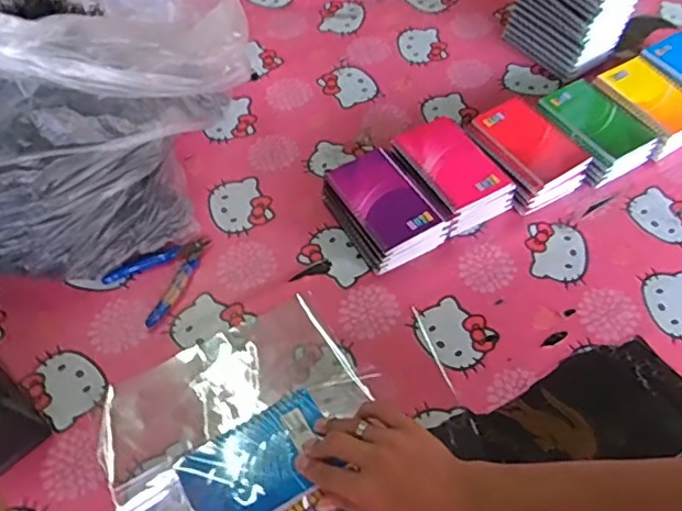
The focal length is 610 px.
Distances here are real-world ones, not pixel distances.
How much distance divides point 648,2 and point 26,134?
1.007 metres

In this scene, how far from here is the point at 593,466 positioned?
18.18 inches

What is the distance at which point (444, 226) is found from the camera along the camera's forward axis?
702 millimetres

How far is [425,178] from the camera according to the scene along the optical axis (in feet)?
2.364

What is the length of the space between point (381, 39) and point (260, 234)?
0.410m

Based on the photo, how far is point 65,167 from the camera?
2.045 feet

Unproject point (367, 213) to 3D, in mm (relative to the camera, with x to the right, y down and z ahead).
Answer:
(31, -47, 682)

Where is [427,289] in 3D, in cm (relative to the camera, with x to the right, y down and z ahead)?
(9.9, 3.8, 69.8)

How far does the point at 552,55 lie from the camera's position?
0.885m

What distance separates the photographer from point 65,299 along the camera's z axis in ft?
2.254

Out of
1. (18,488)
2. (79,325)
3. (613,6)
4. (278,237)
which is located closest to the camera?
(18,488)

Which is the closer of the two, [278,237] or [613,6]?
[278,237]

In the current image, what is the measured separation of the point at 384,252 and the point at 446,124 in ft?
0.714

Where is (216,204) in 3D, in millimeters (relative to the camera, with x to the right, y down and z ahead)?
(-154, -64, 761)

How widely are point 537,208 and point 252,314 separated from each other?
1.207ft

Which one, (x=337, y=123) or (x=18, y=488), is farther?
(x=337, y=123)

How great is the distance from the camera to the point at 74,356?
0.652 metres

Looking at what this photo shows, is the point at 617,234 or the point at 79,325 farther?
the point at 617,234

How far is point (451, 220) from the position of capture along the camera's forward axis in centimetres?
70.6

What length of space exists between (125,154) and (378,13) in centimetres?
52.0

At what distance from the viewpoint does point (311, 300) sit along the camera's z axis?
69.0 cm

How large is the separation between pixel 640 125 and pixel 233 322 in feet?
1.888

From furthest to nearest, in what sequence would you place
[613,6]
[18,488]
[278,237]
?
1. [613,6]
2. [278,237]
3. [18,488]
